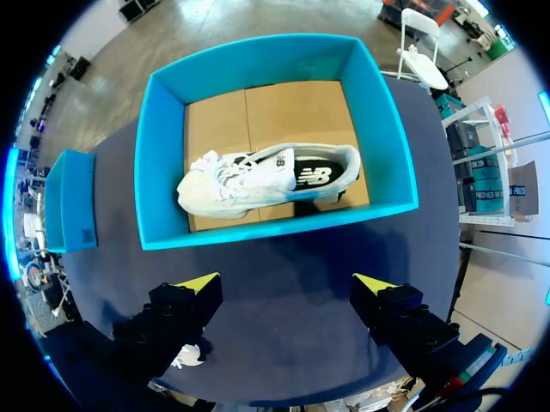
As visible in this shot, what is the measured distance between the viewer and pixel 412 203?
0.193 meters

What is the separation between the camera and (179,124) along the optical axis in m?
0.299

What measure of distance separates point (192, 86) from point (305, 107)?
0.237 m

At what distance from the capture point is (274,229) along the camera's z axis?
187 millimetres

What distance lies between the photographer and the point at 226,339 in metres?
0.329

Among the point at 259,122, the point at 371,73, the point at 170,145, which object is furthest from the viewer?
the point at 259,122

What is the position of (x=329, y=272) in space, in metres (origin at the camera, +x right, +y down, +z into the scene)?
(0.082, 0.119, 0.329)

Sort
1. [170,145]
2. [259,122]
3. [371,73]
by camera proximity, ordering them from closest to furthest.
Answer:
[371,73], [170,145], [259,122]

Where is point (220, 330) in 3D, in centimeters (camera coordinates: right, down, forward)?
(-15.3, 27.5, 32.9)

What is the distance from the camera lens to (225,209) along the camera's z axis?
0.838ft

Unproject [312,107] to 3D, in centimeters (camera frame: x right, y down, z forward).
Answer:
(5.1, -21.0, 32.2)

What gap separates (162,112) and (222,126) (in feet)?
0.418

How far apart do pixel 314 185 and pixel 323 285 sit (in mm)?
194

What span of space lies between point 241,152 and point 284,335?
0.392 metres

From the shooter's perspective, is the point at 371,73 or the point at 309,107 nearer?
the point at 371,73

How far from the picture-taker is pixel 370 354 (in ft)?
1.097

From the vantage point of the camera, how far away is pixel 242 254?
32.7 centimetres

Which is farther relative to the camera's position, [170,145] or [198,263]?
[198,263]

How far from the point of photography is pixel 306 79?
0.313 metres

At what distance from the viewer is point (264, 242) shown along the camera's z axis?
32.7 centimetres

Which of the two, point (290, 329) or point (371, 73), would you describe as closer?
point (371, 73)

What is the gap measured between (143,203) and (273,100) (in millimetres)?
303
